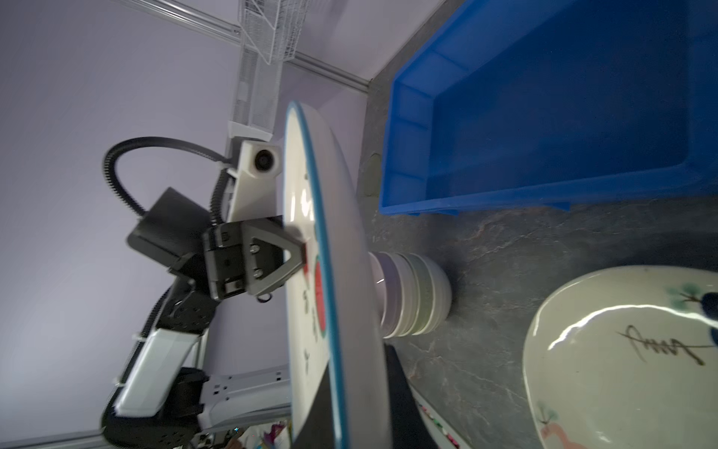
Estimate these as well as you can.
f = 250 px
Quick one: depth of pixel 150,63?
[A] 31 cm
[B] 15 cm
[C] 67 cm
-> C
Quick one: depth of pixel 554,393?
[A] 23 cm
[B] 11 cm
-> A
Quick one: depth of pixel 660,401?
[A] 18 cm
[B] 12 cm
-> A
Quick one: depth of pixel 318,59?
[A] 82 cm
[B] 46 cm
-> A
Quick one: depth of pixel 309,54?
[A] 162 cm
[B] 80 cm
[C] 39 cm
-> B
